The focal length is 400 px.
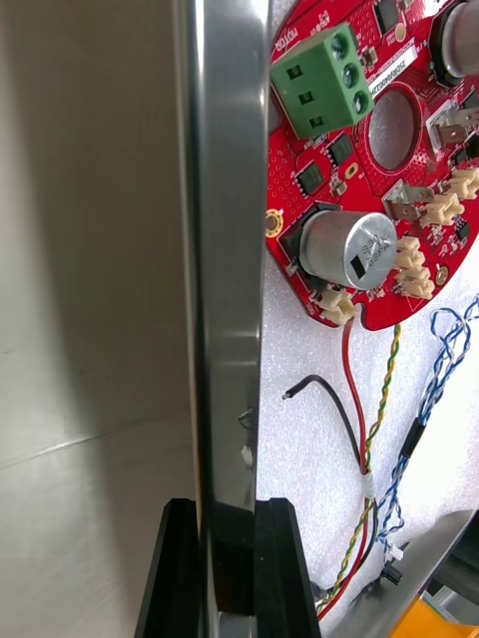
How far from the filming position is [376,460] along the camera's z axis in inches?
10.74

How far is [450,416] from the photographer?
0.327 metres

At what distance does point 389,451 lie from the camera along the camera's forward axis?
0.281 meters

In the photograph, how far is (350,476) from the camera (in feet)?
0.853
